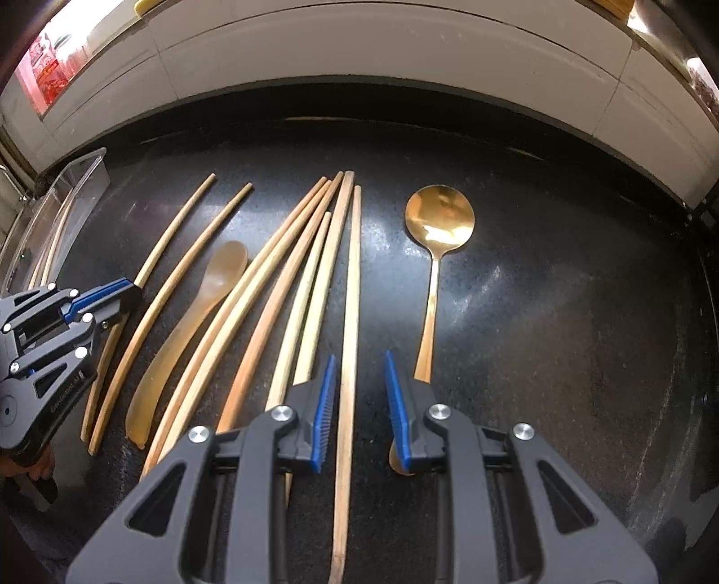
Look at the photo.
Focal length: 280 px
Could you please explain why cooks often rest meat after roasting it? Resting lets the juices settle back into the meat, so less is lost when it is carved.
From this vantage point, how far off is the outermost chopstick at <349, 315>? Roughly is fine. 14 cm.
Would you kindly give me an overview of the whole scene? Several wooden chopsticks, a translucent tan spoon-like utensil and a gold-coloured spoon lie on a glossy black surface in front of a pale tiled wall. Dark gripper jaws with blue pads reach in from the bottom, and another similar gripper is at the left. A clear container holding some thin sticks sits at the left edge.
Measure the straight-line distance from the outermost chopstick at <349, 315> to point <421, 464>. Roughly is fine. 9 cm.
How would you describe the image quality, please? Fairly clear, with wide-angle distortion and some glare.
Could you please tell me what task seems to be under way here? Grippers appear to be picking up or sorting utensils laid out on a counter.
